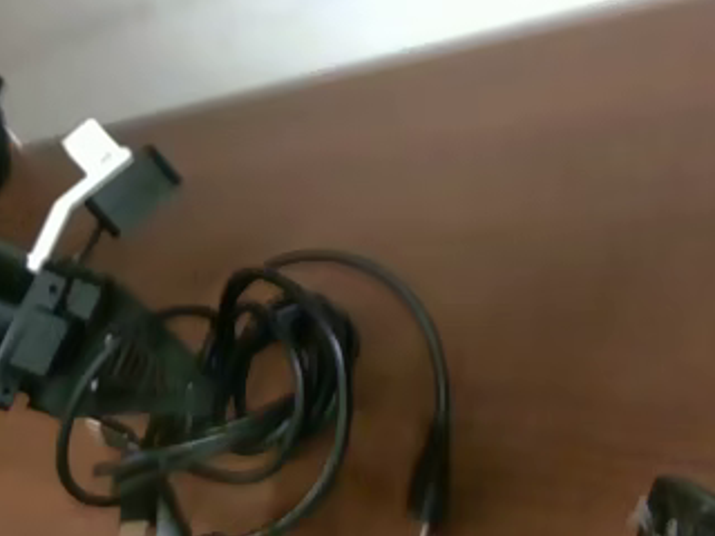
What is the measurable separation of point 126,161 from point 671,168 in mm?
299

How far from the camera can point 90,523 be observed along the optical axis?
409 millimetres

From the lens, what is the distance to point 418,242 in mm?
472

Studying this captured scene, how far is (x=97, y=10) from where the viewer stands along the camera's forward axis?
2.640ft

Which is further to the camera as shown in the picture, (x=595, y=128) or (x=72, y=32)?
(x=72, y=32)

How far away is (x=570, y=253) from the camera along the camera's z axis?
40.6cm

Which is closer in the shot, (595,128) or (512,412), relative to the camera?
(512,412)

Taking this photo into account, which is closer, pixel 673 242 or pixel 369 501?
pixel 369 501

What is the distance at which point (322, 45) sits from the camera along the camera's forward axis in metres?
0.725

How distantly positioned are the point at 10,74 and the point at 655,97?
0.838 meters

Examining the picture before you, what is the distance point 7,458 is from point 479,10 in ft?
1.709

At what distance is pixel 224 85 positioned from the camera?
81.5 centimetres

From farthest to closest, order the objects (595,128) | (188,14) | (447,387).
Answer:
(188,14) → (595,128) → (447,387)

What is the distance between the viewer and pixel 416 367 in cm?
39.4

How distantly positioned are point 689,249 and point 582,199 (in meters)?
0.076

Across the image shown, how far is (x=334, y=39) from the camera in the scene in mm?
713

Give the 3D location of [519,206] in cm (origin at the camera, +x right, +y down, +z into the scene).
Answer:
(9.8, -3.8, 45.4)

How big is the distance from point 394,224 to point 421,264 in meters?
0.055

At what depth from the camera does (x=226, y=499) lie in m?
0.381

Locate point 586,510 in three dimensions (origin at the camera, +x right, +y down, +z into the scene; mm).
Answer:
(90, 96, 300)

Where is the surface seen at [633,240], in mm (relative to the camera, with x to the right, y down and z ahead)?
(144, -15, 396)

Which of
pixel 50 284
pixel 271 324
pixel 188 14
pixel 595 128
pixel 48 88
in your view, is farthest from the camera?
pixel 48 88

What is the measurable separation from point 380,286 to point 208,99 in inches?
18.80
